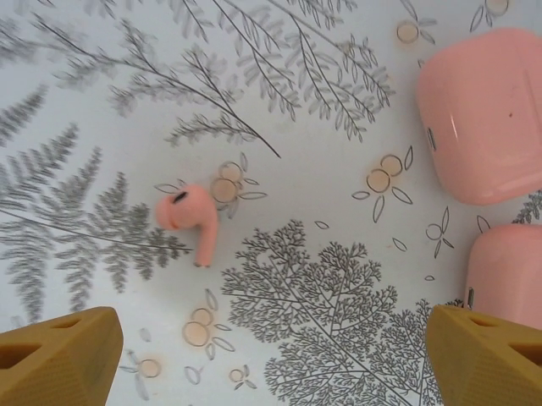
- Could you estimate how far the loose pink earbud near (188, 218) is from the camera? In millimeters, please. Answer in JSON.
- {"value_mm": 121}
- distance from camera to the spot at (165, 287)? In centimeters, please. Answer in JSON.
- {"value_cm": 13.4}
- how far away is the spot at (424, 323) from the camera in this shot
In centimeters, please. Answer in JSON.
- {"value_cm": 13.9}
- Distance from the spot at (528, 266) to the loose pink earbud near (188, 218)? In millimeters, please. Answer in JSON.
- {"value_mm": 123}
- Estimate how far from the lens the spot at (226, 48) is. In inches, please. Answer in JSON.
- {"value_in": 5.0}
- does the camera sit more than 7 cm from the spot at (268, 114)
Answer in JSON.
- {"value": true}
